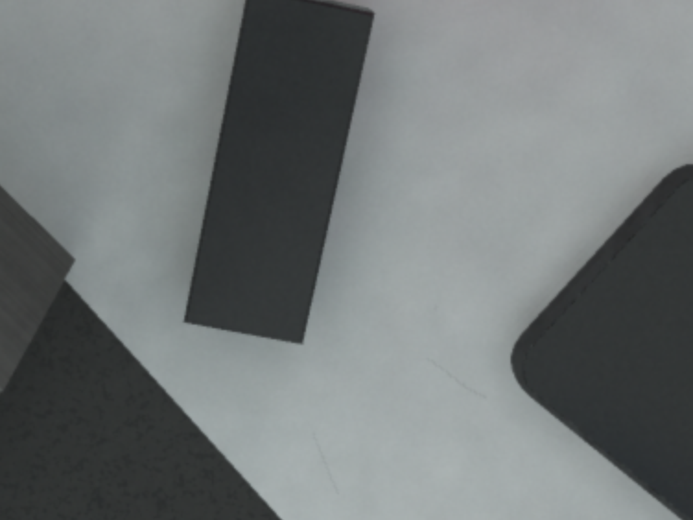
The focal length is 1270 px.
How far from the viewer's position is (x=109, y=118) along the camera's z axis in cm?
30.3

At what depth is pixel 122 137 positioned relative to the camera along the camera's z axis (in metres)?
0.304

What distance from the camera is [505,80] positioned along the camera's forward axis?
1.006 feet

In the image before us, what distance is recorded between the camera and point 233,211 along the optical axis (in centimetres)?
29.2

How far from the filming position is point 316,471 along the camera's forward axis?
33.0cm

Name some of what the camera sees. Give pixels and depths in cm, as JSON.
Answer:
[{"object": "block", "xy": [277, 163], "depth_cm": 29.0}, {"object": "phone", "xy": [658, 342], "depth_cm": 31.8}]

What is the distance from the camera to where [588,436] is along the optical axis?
0.323 m

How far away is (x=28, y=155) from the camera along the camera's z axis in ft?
0.997

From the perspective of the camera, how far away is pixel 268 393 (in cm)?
32.4
